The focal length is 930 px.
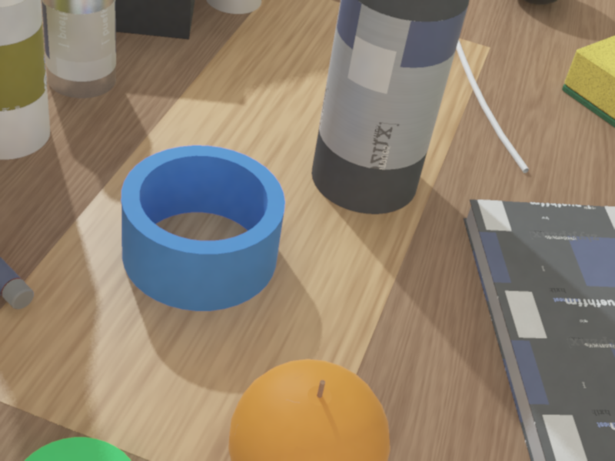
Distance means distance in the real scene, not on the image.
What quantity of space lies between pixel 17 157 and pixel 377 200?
9.62 inches

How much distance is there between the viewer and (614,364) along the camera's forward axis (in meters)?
0.538

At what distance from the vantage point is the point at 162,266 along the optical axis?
0.530 m

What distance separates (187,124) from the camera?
2.225ft

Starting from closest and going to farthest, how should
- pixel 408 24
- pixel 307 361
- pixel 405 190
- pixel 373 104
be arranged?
pixel 307 361 < pixel 408 24 < pixel 373 104 < pixel 405 190

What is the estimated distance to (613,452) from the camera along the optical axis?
0.492m

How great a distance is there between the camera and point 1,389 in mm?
493

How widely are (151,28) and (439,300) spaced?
1.115ft

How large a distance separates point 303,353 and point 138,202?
0.130m

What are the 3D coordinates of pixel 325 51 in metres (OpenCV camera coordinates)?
(0.015, -0.149, 0.775)

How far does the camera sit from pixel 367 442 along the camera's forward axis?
42.4 centimetres

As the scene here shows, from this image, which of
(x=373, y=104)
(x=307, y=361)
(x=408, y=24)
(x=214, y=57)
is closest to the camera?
(x=307, y=361)

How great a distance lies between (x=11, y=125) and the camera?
0.608m

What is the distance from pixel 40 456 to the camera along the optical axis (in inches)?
17.56

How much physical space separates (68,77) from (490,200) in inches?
12.34

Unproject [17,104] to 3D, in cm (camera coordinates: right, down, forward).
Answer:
(-18.7, -8.1, 60.0)

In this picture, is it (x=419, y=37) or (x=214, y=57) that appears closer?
(x=419, y=37)

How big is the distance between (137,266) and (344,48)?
181mm

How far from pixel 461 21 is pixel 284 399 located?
0.259 m

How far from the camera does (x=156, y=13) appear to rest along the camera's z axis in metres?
0.743

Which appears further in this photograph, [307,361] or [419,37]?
[419,37]

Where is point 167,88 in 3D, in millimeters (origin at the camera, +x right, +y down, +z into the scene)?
(-106, -108, 708)
